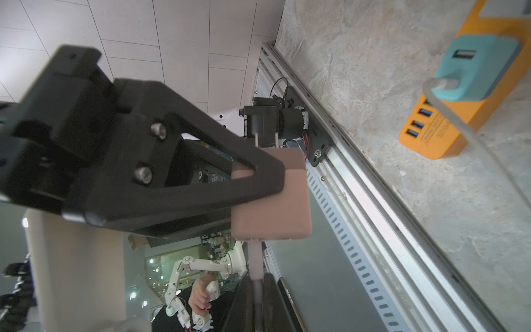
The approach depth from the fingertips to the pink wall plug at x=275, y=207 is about 1.7 cm.
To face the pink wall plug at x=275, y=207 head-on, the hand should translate 0.9 cm to the right and 3.1 cm up.
